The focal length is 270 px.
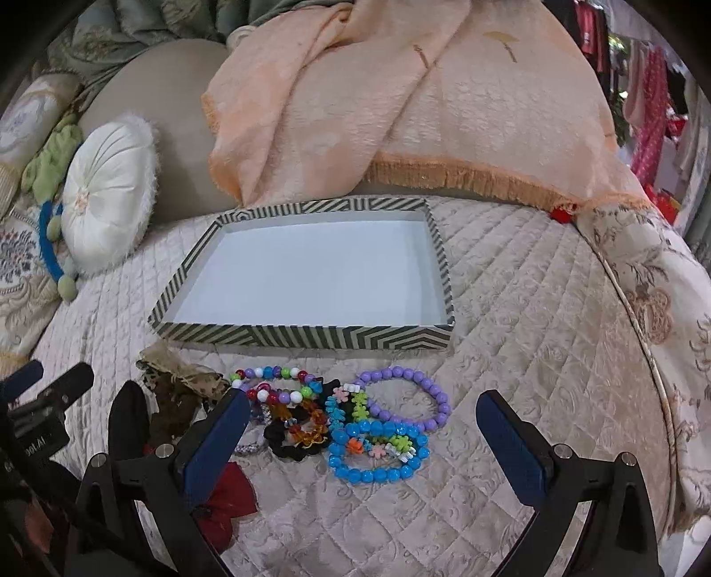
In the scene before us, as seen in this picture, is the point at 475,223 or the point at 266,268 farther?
the point at 475,223

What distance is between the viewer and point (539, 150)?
33.8 centimetres

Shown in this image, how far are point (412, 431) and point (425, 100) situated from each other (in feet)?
1.436

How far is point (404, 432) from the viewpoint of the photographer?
7.04 inches

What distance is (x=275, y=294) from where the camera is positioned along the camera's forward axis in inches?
11.97

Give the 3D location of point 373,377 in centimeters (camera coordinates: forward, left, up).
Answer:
(22.3, -1.3, -5.2)

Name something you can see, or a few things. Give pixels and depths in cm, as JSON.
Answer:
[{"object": "peach fringed throw", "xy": [401, 97], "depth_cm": 31.1}, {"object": "striped box", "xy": [306, 331], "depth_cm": 22.8}]

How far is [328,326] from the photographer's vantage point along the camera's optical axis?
0.724ft

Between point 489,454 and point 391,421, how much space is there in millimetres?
83

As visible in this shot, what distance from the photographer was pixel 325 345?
0.805ft

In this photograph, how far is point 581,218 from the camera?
1.263 feet

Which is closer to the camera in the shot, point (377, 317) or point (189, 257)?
point (377, 317)

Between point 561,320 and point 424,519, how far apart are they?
0.247 meters

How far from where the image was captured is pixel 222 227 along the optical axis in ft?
1.313

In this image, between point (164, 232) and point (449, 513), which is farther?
point (164, 232)

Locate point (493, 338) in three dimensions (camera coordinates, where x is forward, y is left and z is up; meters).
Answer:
(0.243, -0.132, -0.023)

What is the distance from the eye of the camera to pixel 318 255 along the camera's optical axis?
1.121 feet

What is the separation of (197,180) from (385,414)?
24.00 inches
